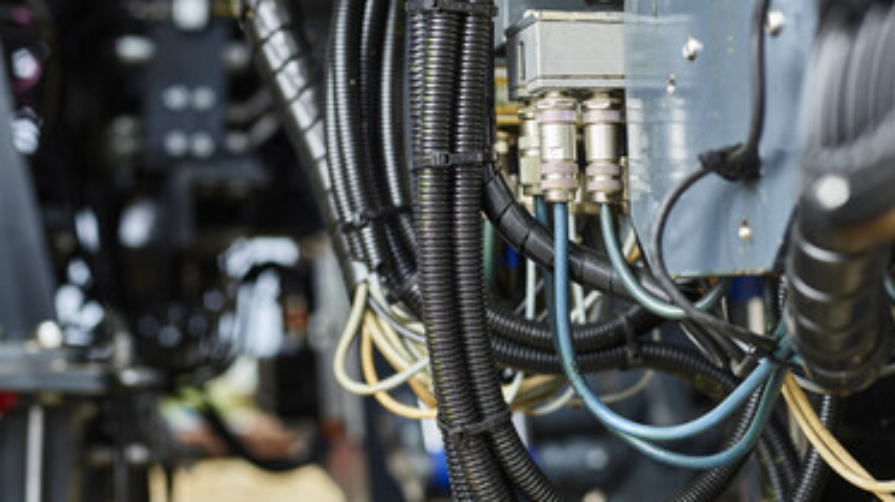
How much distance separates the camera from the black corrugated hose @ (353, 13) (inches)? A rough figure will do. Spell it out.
thirty-seven inches

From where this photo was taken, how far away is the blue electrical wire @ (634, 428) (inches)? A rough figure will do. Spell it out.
thirty-three inches

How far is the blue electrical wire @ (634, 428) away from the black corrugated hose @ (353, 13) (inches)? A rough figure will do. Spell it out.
eleven inches

